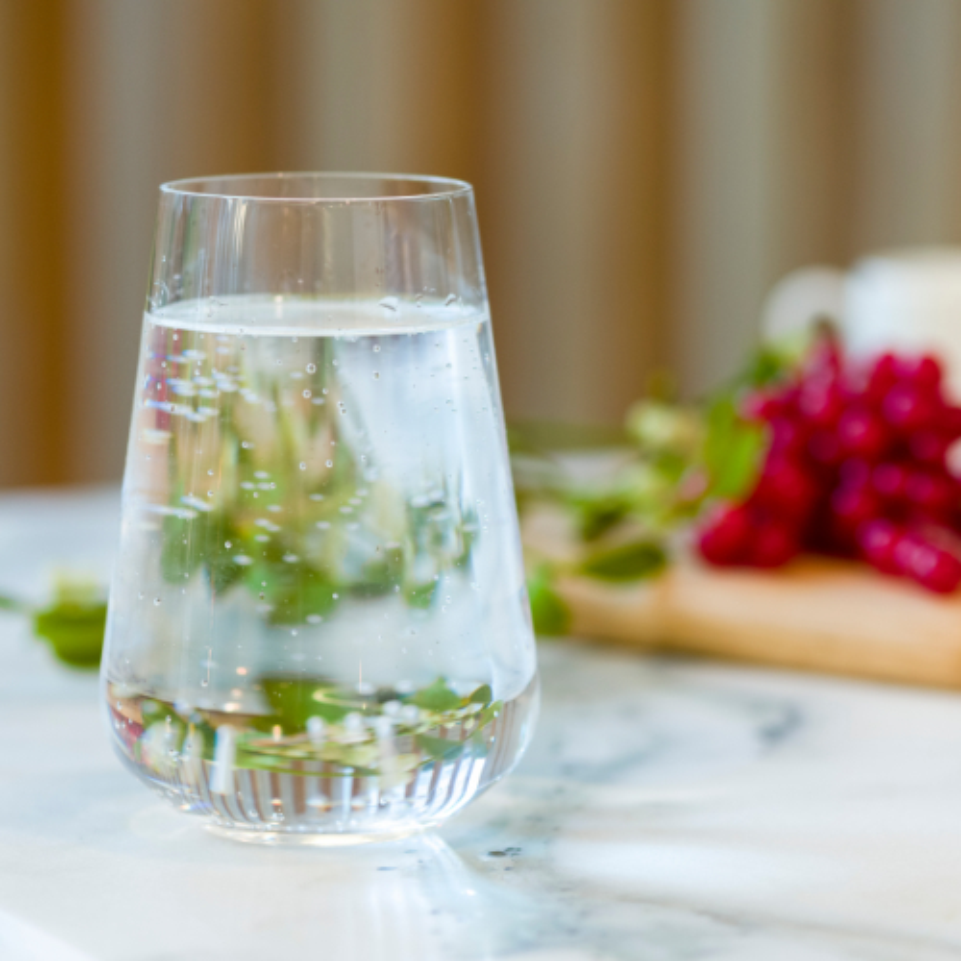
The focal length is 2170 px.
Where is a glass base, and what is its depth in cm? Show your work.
Position in the image: (316, 835)
Endpoints: (210, 833), (435, 823)
Size in the image = √((435 − 210)² + (833 − 823)²) = 225 px
Real size ≈ 4.1 cm
Depth = focal length × real size / size in the image = 2170 × 4.1 / 225 = 39.5 cm
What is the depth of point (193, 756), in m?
0.383
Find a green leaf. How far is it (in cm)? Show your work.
Position in the image: (733, 450)
Endpoints: (727, 396), (737, 498)
Size in the image = √((737 − 727)² + (498 − 396)²) = 102 px
Real size ≈ 2.7 cm
Depth = focal length × real size / size in the image = 2170 × 2.7 / 102 = 57.4 cm
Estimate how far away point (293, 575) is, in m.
0.376
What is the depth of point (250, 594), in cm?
37.7
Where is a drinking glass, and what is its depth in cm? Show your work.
Position in the image: (316, 514)
Endpoints: (316, 173), (321, 842)
Size in the image = √((321 − 316)² + (842 − 173)²) = 669 px
Real size ≈ 11.7 cm
Depth = focal length × real size / size in the image = 2170 × 11.7 / 669 = 38.0 cm
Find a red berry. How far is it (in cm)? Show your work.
Position in the image: (785, 489)
Endpoints: (763, 468), (808, 510)
Size in the image = √((808 − 763)² + (510 − 468)²) = 62 px
Real size ≈ 1.6 cm
Depth = focal length × real size / size in the image = 2170 × 1.6 / 62 = 56.0 cm
